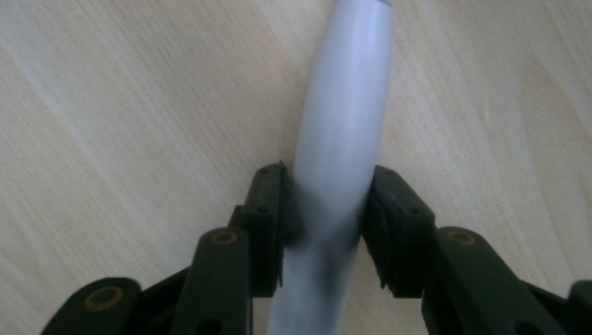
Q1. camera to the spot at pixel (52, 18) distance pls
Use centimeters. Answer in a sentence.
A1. The depth at the spot at pixel (52, 18) is 10.3 cm.

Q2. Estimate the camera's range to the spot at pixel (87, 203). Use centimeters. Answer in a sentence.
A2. Looking through the camera, the spot at pixel (87, 203) is about 11.7 cm away.

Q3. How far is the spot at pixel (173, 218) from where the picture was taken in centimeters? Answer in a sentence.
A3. The depth at the spot at pixel (173, 218) is 11.8 cm.

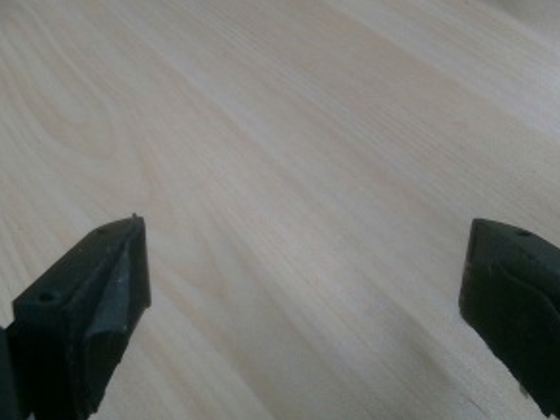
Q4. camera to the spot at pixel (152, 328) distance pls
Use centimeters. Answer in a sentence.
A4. The depth at the spot at pixel (152, 328) is 13.1 cm.

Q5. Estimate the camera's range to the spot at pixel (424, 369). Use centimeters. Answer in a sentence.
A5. Looking through the camera, the spot at pixel (424, 369) is about 12.1 cm away.

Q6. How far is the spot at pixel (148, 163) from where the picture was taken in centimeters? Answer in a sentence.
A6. The depth at the spot at pixel (148, 163) is 16.3 cm.

